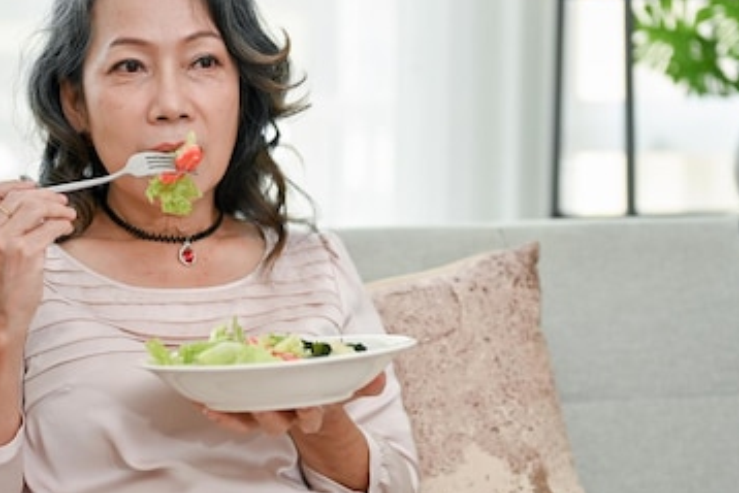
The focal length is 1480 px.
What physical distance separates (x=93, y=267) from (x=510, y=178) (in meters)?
1.62

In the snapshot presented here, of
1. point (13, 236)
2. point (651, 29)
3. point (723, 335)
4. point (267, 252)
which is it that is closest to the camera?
point (13, 236)

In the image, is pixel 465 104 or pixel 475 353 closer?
pixel 475 353

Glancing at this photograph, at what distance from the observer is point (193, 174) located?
1728 millimetres

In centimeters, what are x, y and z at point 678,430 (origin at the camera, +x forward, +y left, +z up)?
(219, -46, -27)

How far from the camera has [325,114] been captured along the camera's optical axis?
3.13 metres

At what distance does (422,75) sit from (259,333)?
1.50 m

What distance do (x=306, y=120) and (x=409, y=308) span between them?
1193 mm

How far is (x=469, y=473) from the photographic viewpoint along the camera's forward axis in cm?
193

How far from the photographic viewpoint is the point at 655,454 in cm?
217

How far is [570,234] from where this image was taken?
2.27 meters

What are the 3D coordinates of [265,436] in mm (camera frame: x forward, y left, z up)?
(1715, 121, -220)

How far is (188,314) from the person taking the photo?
175cm

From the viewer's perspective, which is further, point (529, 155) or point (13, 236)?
point (529, 155)

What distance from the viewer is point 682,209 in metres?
3.42

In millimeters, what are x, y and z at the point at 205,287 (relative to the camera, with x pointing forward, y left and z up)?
(1791, 198, -50)

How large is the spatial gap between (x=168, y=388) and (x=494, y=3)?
1759mm

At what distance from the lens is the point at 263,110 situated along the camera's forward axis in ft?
6.31

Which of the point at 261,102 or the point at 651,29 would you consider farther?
the point at 651,29

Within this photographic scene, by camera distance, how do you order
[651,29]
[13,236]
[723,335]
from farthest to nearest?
1. [651,29]
2. [723,335]
3. [13,236]

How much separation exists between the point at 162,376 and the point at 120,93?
41 centimetres

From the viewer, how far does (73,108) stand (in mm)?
1861

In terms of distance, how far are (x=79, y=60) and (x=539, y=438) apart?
0.78m
